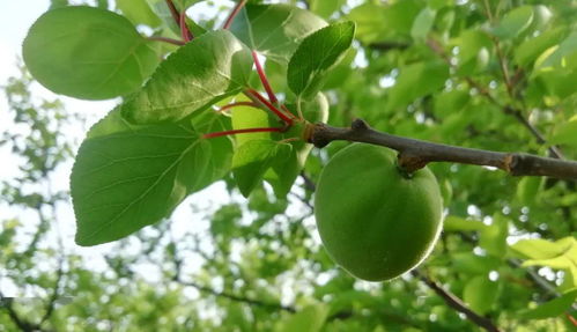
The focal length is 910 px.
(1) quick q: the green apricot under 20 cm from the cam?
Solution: No
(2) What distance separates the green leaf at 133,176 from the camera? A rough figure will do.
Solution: ~29 cm
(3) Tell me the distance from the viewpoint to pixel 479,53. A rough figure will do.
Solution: ~43 cm
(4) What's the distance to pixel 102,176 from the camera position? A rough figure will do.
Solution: ~28 cm
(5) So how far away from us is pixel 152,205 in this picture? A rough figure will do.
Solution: ~29 cm
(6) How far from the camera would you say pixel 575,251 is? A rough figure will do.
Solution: ~32 cm
